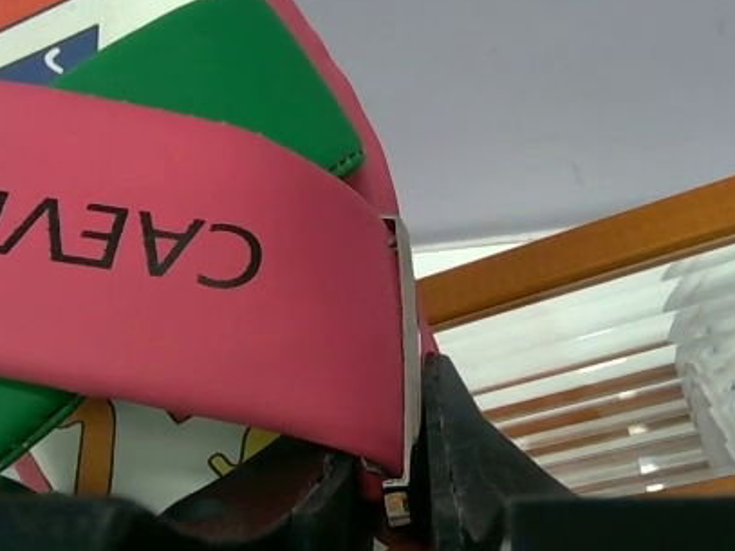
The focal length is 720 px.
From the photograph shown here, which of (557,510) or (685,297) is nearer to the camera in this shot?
(557,510)

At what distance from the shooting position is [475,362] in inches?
9.11

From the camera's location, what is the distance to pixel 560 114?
44.1 cm

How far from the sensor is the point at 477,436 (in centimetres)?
9.7

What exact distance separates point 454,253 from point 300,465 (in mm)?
428

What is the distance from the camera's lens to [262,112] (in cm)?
12.2

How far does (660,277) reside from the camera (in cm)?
20.9

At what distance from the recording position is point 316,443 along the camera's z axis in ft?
0.316

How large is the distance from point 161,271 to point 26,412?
27mm

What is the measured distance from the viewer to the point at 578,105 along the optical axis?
43.2cm

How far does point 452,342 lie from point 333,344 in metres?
0.138

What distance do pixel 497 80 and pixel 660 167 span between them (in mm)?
129

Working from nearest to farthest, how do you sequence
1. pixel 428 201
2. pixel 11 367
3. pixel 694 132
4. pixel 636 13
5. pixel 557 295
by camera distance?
pixel 11 367 < pixel 557 295 < pixel 636 13 < pixel 694 132 < pixel 428 201

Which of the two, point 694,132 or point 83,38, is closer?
point 83,38

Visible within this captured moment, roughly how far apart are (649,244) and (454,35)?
0.782ft

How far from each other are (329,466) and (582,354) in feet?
0.514

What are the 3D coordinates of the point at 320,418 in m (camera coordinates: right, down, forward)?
(-0.006, 0.019, 0.097)

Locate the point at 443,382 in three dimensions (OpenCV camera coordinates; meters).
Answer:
(0.013, 0.018, 0.123)

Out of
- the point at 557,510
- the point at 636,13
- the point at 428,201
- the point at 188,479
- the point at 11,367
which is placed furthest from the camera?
the point at 428,201

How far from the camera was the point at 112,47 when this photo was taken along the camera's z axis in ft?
0.396

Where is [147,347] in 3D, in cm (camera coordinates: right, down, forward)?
(-2.8, 0.9, 9.3)

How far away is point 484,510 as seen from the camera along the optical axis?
2.76 inches

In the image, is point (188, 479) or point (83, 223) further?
point (188, 479)
